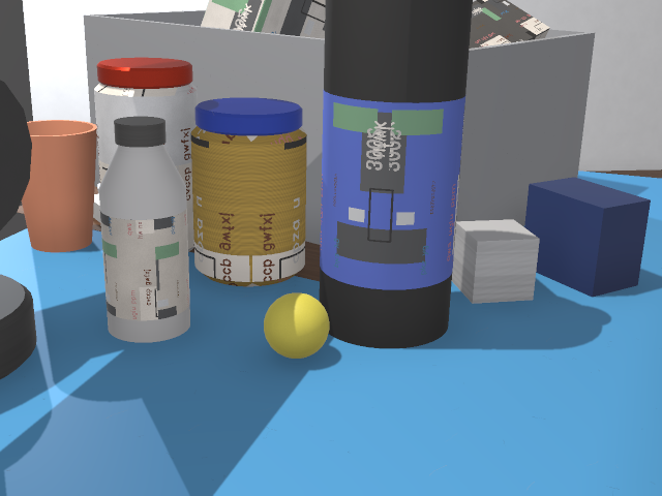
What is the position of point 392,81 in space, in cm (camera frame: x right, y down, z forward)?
(3.5, -9.5, 48.1)

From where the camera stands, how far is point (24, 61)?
3.888 feet

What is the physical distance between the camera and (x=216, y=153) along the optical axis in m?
0.596

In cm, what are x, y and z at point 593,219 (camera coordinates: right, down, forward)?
(19.1, -2.1, 61.3)

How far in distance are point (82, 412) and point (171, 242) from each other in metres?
0.119

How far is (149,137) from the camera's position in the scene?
0.508 m

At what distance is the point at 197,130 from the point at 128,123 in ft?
0.355

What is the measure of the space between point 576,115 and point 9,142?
56.4 cm

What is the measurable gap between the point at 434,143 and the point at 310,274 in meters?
0.194

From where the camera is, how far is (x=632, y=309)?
0.605 metres

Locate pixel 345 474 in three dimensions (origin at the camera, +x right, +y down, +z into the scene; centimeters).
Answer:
(0.7, 10.8, 40.5)

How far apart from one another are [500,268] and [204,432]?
261 millimetres

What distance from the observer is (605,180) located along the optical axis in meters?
0.968

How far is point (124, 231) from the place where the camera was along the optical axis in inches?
20.24

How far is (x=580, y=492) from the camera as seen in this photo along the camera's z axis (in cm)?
39.4

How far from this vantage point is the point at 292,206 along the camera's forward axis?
0.620 metres

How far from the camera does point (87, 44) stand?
0.834m

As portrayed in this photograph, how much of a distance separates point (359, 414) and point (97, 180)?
20.25 inches
